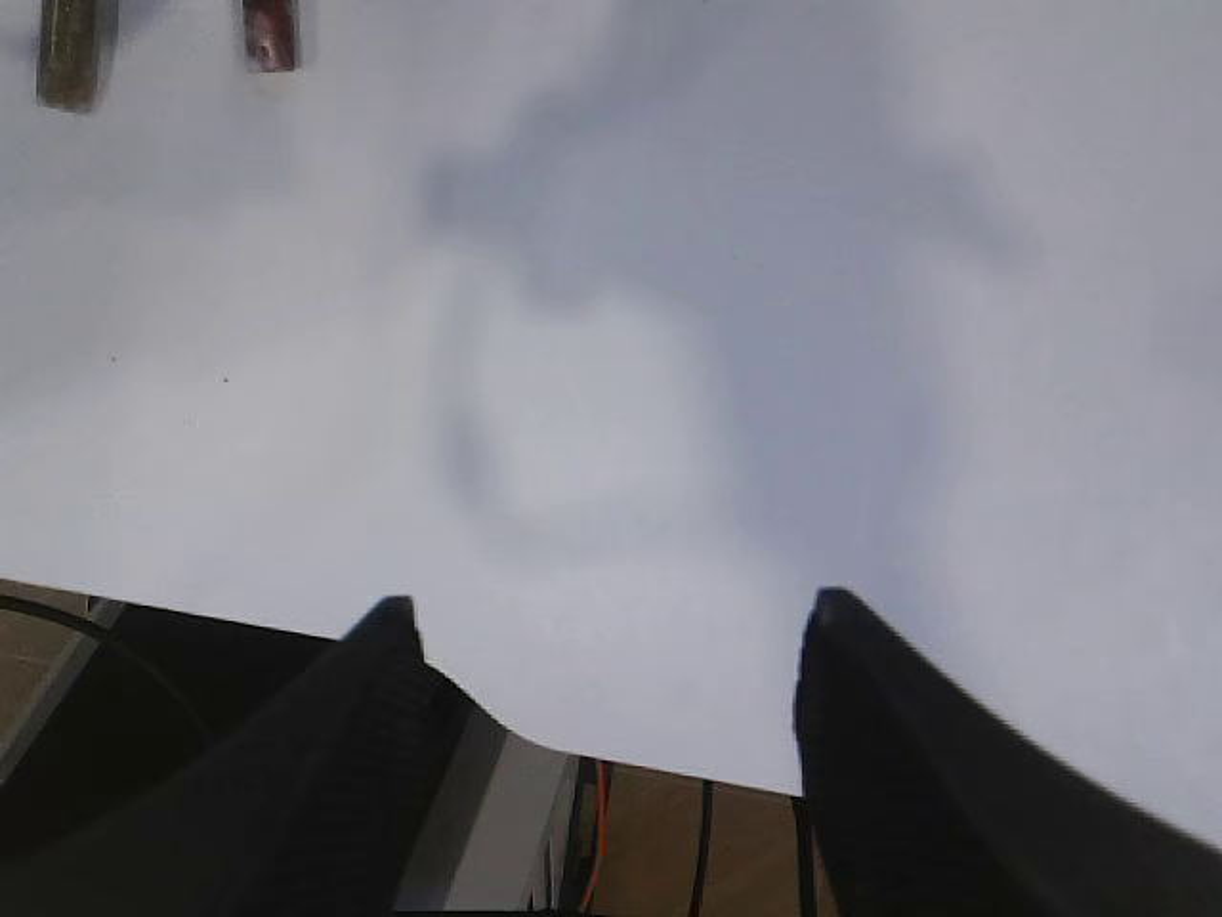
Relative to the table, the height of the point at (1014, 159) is 0.0 inches.
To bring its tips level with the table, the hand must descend 7.5 inches.
